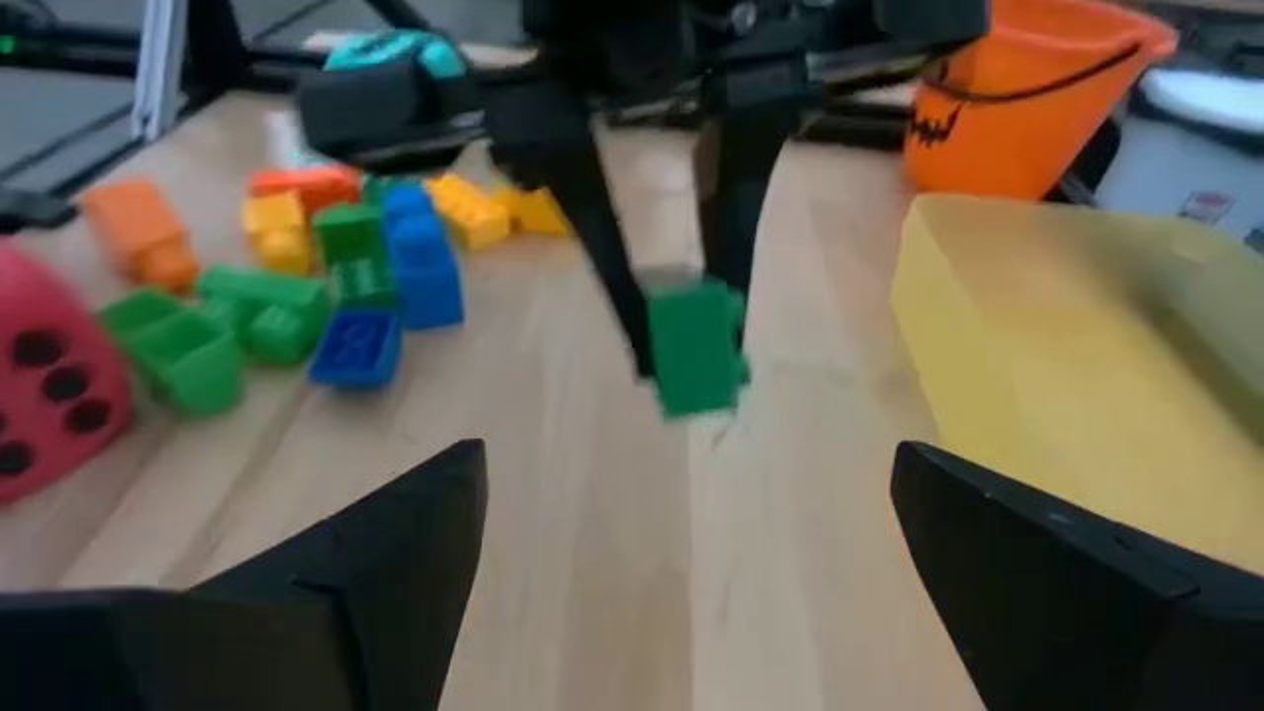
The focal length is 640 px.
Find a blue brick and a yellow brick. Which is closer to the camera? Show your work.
Blue brick: pixel (358, 354), depth ≈ 30.3 cm
Yellow brick: pixel (476, 216), depth ≈ 40.1 cm
Depths: 30.3 < 40.1
Closer to the camera: blue brick
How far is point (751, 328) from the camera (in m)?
0.369
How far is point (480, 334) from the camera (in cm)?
34.8
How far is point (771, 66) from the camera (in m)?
0.176
